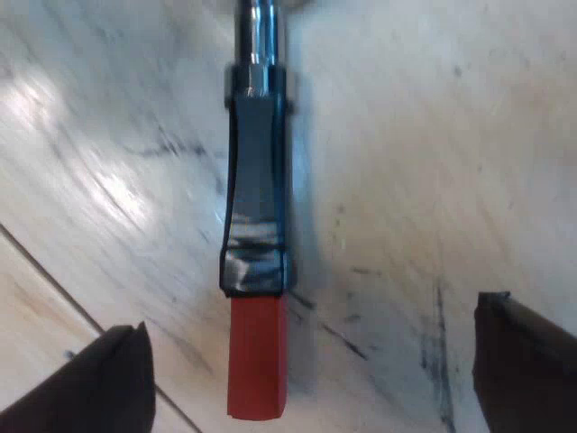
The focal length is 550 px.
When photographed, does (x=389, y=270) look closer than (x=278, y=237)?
No

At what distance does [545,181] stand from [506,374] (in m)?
0.143

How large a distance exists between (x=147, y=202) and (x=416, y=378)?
12.9 cm

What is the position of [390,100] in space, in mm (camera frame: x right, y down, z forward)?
(36, -48, 210)

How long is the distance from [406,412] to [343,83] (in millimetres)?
135

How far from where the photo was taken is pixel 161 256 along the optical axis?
220mm

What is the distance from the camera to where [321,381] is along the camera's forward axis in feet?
0.742

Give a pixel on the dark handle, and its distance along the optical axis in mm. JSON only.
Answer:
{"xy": [257, 162], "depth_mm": 188}

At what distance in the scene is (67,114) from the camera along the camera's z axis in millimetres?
212

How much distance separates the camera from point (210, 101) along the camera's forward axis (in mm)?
211

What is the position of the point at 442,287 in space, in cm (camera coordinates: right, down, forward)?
(5.8, 2.4, 22.0)

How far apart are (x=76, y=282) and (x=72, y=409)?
0.152 meters

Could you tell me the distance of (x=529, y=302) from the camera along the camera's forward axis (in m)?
0.221

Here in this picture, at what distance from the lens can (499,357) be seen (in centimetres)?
9.4

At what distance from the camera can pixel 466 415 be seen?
0.227m

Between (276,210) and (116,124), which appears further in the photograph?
(116,124)

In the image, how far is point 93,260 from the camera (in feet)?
0.723
